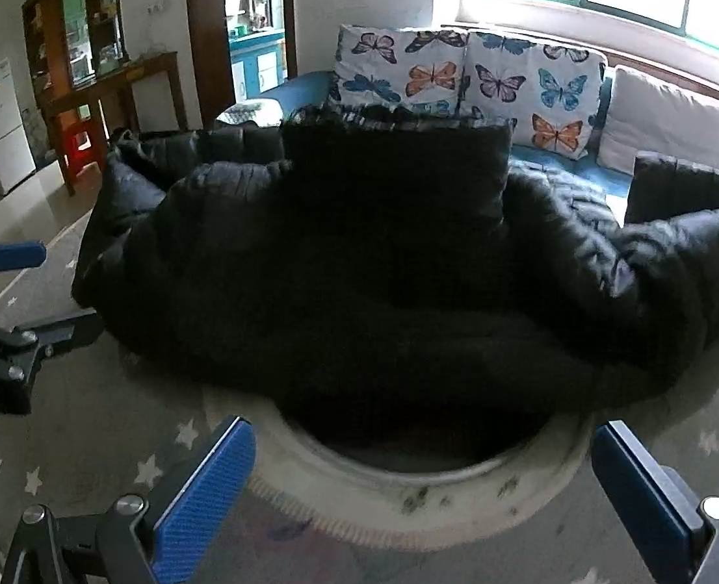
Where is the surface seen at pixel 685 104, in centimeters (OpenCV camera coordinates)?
(109.6, -67.5, 92.5)

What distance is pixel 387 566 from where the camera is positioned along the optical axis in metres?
0.172

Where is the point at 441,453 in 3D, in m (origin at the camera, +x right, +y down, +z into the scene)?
(0.047, 0.097, 0.222)

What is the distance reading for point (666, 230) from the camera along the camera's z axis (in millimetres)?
199

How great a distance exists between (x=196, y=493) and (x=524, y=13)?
2.188 metres

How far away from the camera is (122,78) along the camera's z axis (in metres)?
1.689

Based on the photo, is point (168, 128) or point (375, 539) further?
point (168, 128)

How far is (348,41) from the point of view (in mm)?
1409

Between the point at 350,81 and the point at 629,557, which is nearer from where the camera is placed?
the point at 629,557

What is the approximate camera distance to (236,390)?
264 millimetres

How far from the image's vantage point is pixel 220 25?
73.69 inches

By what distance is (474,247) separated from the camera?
0.783 ft

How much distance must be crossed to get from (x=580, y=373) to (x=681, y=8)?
228.0cm

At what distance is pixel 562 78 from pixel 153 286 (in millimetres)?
1428

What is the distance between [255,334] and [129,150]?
24.3 centimetres

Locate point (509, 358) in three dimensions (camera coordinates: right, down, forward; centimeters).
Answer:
(8.3, 3.7, 20.8)

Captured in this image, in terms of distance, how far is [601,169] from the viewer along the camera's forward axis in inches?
44.42

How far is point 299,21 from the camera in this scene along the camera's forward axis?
1559 millimetres

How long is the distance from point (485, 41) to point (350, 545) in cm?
152.8

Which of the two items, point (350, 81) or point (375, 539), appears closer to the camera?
point (375, 539)

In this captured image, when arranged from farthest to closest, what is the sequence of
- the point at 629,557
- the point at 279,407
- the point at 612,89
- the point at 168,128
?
the point at 168,128, the point at 612,89, the point at 279,407, the point at 629,557

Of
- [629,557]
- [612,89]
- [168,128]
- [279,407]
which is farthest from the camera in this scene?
[168,128]

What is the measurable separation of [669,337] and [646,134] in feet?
4.409
